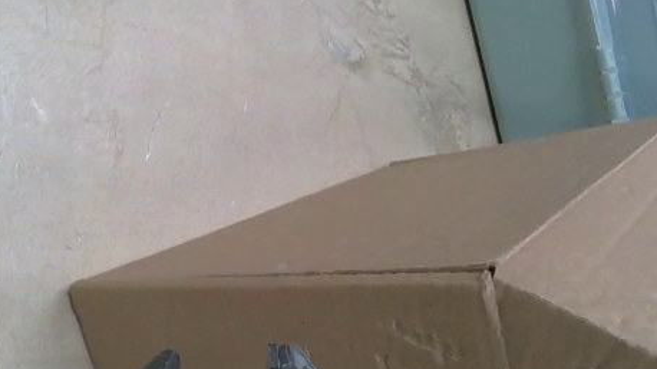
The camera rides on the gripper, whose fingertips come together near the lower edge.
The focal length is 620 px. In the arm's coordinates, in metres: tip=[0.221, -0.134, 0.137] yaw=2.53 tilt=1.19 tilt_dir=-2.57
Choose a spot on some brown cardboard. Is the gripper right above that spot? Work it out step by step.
Brown cardboard: pixel (544, 296)
Where the gripper would land: (11, 358)
Error right in the image ≈ 0.031 m
Error up in the image ≈ 0.012 m
Image right, in the arm's axes = (cos(yaw), sin(yaw)) = (cos(2.53), sin(2.53)) = (-0.819, 0.574)
Image up, in the arm's axes = (-sin(yaw), cos(yaw)) = (-0.574, -0.819)
Move = error right × image right + error up × image up = 0.031 × (-0.819, 0.574) + 0.012 × (-0.574, -0.819) = (-0.032, 0.008) m
Goal = tip + move = (0.221, -0.134) + (-0.032, 0.008) = (0.189, -0.126) m
Distance to move = √((-0.032)² + 0.008²) = 0.033 m
Lined up (within 0.02 m)? 0.033 ≥ 0.02, so no
